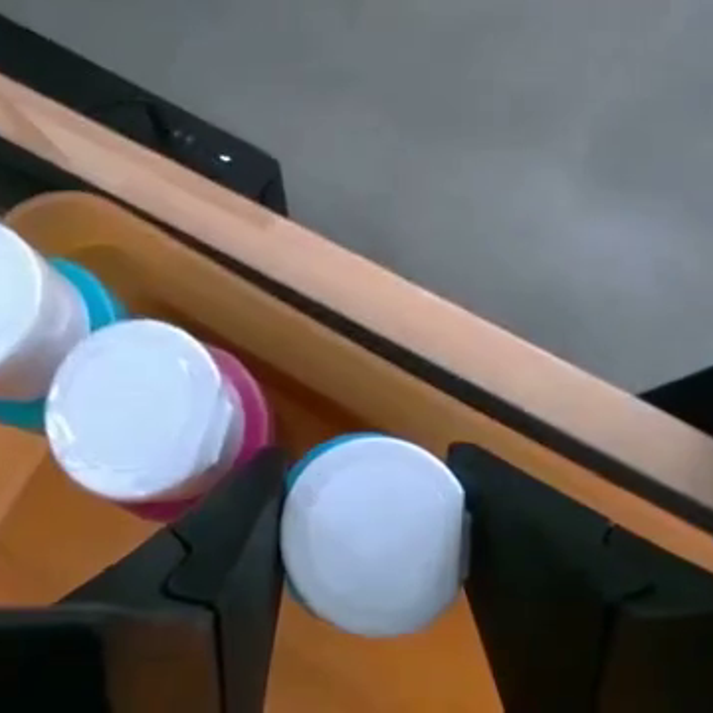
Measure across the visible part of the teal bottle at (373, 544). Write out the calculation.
Real size ≈ 2.7 cm
Edge pixels: (369, 636), (379, 435)
Size in the image = √((379 − 369)² + (636 − 435)²) = 201 px
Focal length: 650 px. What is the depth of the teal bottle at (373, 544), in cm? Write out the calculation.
Distance = focal length × real size ÷ size in the image = 650 × 2.7 ÷ 201 = 8.7 cm
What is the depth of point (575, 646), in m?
0.065
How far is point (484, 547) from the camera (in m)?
0.087
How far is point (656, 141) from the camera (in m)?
1.053
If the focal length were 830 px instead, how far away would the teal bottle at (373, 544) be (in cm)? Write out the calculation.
Distance = focal length × real size ÷ size in the image = 830 × 2.7 ÷ 201 = 11.1 cm
